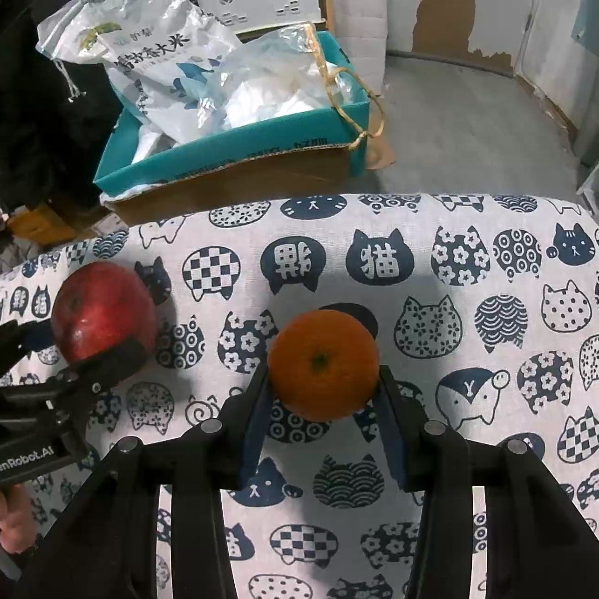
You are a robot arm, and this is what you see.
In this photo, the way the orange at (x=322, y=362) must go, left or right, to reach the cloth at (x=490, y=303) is right.
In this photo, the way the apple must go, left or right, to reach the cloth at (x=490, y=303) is right.
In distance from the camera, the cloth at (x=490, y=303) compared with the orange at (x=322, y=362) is farther.
